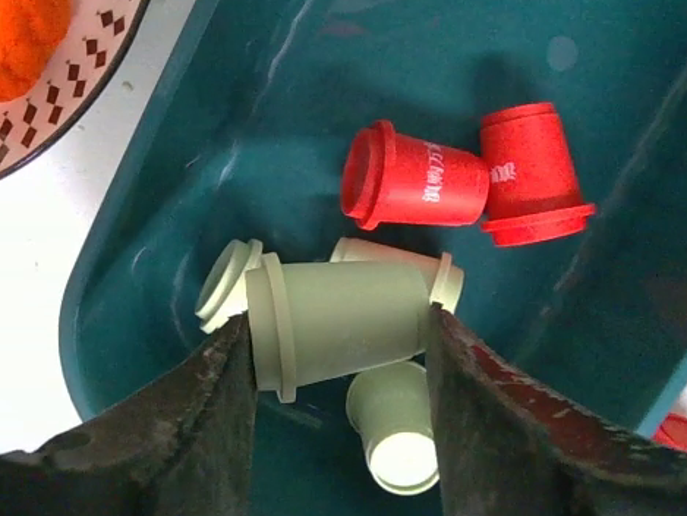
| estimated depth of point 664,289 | 175mm |
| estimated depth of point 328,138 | 204mm |
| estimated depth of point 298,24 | 195mm |
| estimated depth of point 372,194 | 179mm |
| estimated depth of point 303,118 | 202mm |
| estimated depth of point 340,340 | 132mm |
